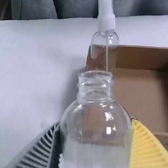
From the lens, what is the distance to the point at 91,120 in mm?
103

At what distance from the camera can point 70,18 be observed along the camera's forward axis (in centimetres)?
47.6

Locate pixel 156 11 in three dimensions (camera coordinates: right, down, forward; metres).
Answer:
(0.187, -0.188, 0.492)

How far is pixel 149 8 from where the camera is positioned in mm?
489

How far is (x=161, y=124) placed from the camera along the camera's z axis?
298 millimetres

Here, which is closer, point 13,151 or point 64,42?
point 13,151

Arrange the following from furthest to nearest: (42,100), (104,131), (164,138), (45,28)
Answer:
(45,28)
(42,100)
(164,138)
(104,131)

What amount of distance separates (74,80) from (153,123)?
0.505 feet

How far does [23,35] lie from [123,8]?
0.830 feet

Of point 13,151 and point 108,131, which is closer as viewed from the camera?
point 108,131

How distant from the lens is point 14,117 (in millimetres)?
298

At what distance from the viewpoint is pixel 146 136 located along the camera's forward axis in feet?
0.344

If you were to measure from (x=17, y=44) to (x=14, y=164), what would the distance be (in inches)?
14.52

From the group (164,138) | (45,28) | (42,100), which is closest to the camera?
(164,138)

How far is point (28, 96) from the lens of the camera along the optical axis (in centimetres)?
32.2

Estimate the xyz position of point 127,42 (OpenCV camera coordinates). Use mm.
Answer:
(97, -91, 419)

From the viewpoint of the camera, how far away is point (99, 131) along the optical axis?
0.100 metres

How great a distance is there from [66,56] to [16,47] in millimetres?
113

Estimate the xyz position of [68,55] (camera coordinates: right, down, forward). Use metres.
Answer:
(-0.032, -0.060, 0.391)

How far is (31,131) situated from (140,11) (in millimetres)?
400

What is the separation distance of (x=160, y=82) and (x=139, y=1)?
0.237 m

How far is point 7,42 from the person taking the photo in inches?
16.39

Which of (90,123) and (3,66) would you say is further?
(3,66)
